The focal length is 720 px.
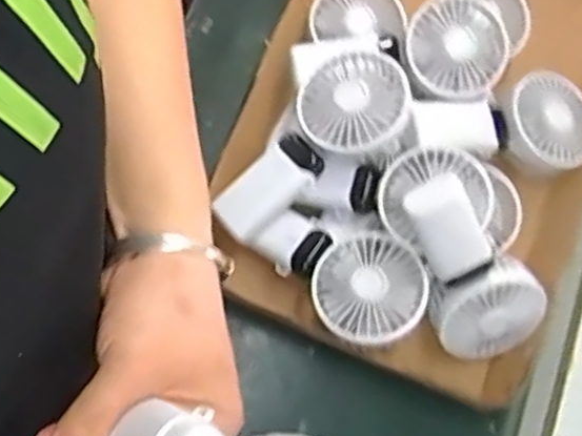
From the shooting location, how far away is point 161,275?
12.02 inches

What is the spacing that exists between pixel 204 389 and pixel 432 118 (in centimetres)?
39.0

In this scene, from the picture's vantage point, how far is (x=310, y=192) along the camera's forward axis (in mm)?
581

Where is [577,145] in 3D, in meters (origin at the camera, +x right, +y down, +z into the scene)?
(0.247, -0.062, 0.642)

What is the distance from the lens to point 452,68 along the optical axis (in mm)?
636

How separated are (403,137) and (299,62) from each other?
0.107 meters

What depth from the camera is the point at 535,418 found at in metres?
0.604

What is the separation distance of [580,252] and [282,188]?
27.9 centimetres

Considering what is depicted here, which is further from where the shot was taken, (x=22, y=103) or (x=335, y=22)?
(x=335, y=22)

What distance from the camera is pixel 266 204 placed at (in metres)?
0.591

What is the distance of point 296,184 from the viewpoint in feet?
1.889

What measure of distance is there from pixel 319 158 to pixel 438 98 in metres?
0.126

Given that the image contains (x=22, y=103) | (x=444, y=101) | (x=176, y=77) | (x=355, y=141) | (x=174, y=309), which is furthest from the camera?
(x=444, y=101)

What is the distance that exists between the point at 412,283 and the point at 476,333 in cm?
7.7

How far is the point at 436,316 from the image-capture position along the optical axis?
58.3 cm

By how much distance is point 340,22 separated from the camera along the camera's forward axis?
65.1cm

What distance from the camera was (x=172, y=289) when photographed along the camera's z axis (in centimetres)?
30.4

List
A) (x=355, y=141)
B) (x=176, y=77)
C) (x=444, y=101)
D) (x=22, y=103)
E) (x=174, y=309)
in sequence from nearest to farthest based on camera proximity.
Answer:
(x=22, y=103)
(x=174, y=309)
(x=176, y=77)
(x=355, y=141)
(x=444, y=101)

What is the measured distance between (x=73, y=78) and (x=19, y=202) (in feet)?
0.148

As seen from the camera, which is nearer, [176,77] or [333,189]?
[176,77]

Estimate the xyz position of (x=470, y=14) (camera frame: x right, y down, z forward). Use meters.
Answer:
(0.155, -0.176, 0.642)

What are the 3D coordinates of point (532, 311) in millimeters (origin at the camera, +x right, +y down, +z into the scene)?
(189, 74, 575)

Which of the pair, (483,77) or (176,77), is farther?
(483,77)
